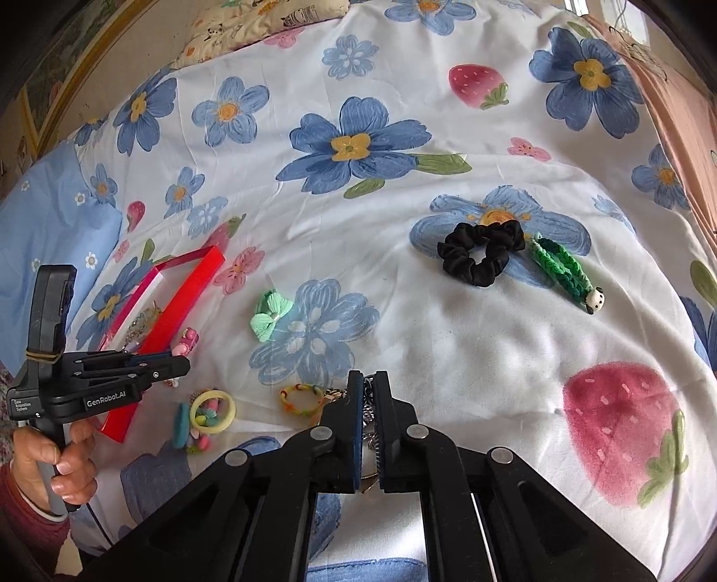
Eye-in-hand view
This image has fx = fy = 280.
The Euclidean distance from the spot at pixel 551,221 to the green braided clip at 565,273 measures 3.3 inches.
The camera is separated from the black scrunchie at 482,253 by 8.3 inches.
The distance between the camera and the green braided clip at 565,273 comes out to 6.9 inches.
The range from the camera to the spot at pixel 561,294 is 6.9 inches.
Looking through the camera, the spot at pixel 382,472 is about 2.8 inches away.
The nearer to the camera, of the spot at pixel 300,411 and the spot at pixel 551,221, is the spot at pixel 300,411.
Between the spot at pixel 492,290 and the spot at pixel 447,388, the object deeper in the scene is the spot at pixel 492,290.
